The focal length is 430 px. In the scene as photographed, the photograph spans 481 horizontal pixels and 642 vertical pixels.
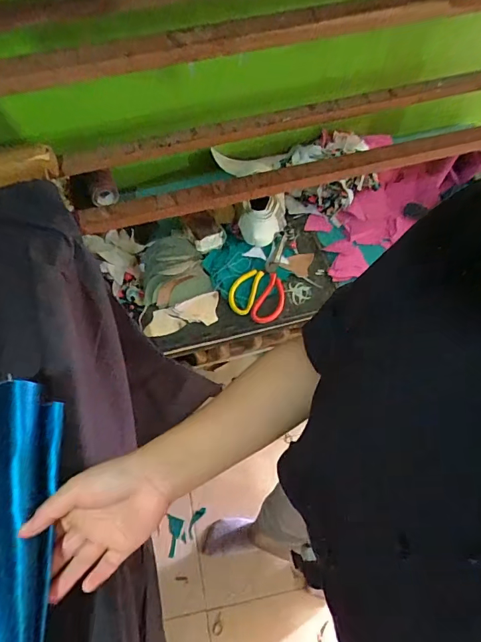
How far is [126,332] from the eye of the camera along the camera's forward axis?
0.831 metres

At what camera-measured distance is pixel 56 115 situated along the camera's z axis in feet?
2.942

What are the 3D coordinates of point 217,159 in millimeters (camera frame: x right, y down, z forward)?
(-54, -379, 1006)

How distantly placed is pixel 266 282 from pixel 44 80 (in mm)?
520

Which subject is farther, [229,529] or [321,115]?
[229,529]

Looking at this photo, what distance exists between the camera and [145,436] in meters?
1.079

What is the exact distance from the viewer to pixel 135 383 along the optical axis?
935 millimetres

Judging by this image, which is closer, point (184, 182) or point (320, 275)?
point (320, 275)

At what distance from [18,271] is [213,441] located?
16.21 inches

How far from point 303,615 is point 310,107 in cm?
124.3

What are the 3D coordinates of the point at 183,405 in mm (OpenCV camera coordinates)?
(-150, 219, 1114)

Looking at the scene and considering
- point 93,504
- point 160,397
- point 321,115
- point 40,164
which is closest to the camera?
point 93,504

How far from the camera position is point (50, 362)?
589 mm

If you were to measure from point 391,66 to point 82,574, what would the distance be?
3.970 feet

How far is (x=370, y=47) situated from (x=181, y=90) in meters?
0.443

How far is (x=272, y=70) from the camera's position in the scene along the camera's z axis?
0.830 metres

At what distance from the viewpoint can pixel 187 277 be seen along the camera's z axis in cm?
85.5

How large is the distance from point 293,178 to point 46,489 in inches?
22.59

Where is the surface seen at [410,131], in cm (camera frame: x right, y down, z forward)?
(45.6, -50.6, 114.5)

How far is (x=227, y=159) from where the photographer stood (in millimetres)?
1012

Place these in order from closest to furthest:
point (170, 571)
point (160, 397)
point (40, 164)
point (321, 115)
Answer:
1. point (40, 164)
2. point (321, 115)
3. point (160, 397)
4. point (170, 571)

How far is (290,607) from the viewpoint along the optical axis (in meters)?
1.157

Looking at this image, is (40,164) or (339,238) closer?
(40,164)
